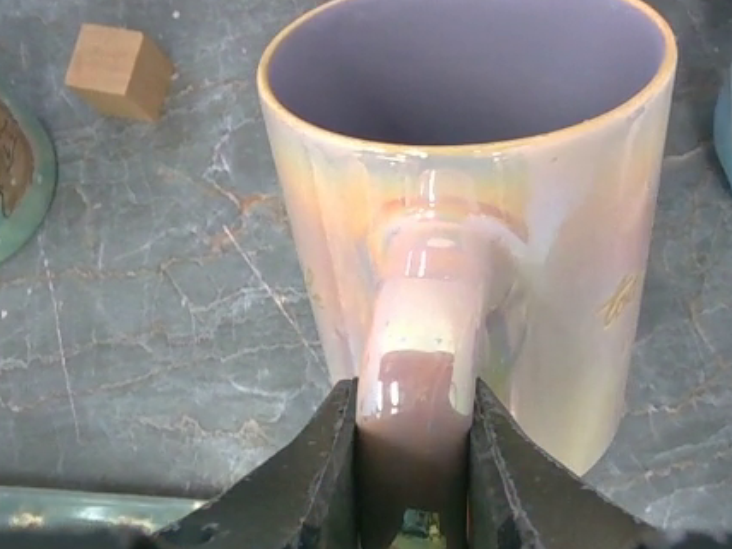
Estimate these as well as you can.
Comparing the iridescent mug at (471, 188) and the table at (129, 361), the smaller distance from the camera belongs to the iridescent mug.
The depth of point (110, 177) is 11.6in.
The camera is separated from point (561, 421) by 6.3in.
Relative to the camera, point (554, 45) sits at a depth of 6.6in.
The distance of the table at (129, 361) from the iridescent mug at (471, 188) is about 7.4in.
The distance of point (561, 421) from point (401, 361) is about 2.4in.
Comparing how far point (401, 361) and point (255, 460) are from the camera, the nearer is point (401, 361).
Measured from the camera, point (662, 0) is 10.6in away.
